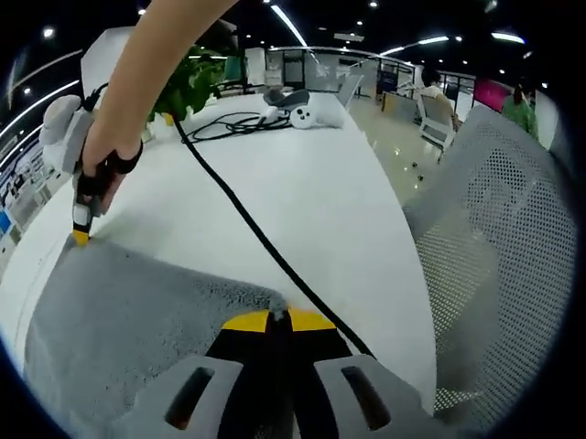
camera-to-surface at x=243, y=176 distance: 26.6 cm
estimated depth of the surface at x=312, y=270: 15.1 cm
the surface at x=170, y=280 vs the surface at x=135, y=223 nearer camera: The surface at x=170, y=280
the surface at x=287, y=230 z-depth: 18.4 cm
